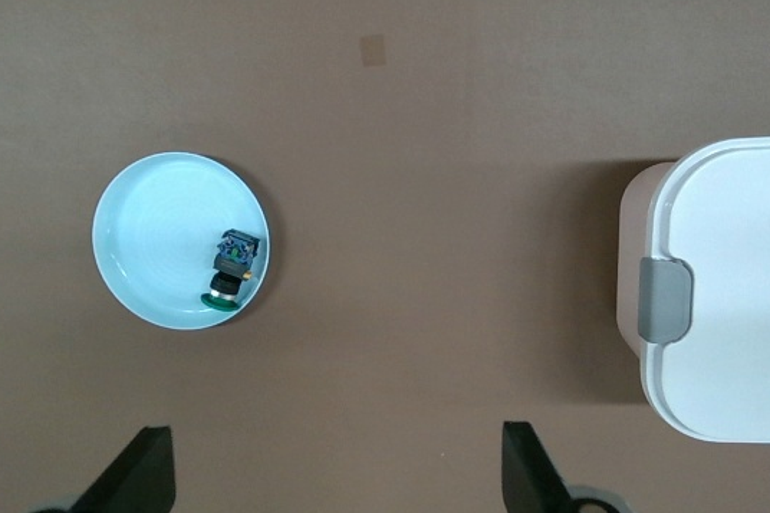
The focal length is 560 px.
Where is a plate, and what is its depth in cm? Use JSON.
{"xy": [165, 210], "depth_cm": 58.1}
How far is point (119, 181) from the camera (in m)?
0.570
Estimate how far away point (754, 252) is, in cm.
40.6
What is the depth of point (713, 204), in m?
0.403
